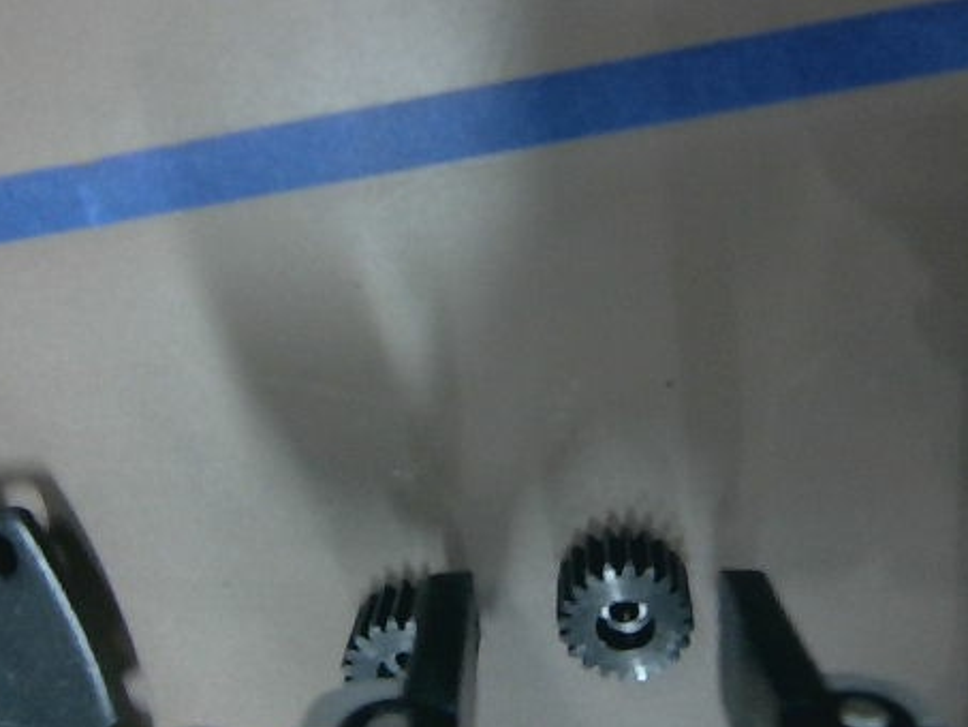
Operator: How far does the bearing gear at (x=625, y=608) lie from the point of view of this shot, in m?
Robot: 0.16 m.
